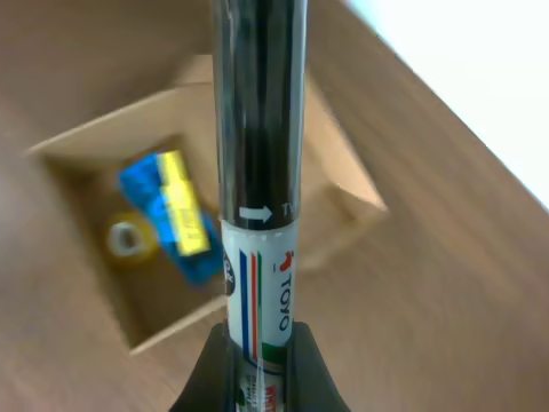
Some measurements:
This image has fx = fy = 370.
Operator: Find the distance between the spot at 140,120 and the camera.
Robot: ~351 mm
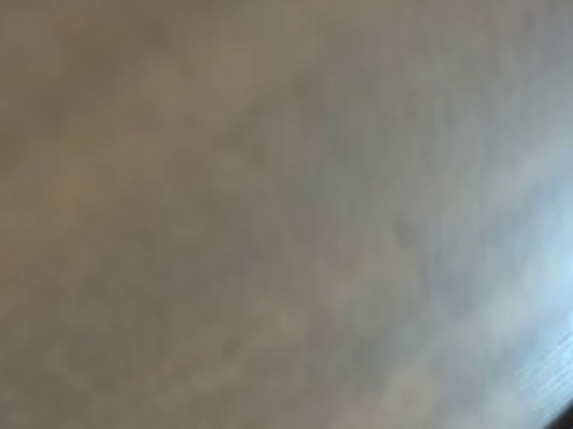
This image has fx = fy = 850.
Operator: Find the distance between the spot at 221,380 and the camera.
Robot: ~346 mm
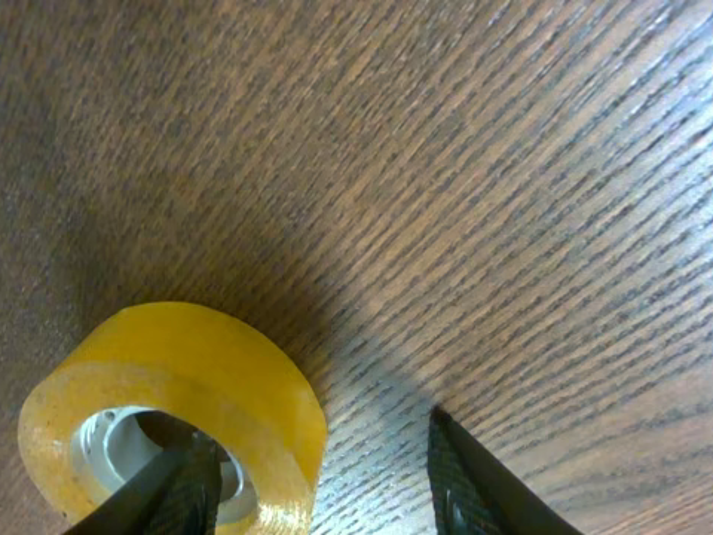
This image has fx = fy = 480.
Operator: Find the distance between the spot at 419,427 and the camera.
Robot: ~99 mm
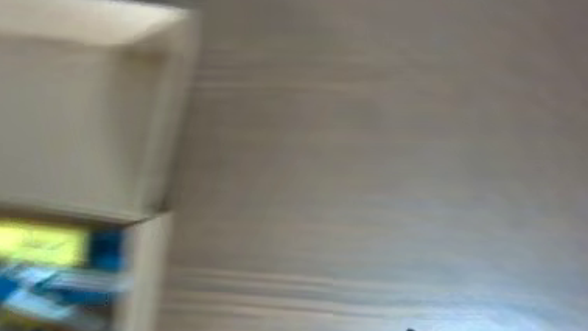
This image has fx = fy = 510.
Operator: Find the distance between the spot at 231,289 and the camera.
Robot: ~393 mm
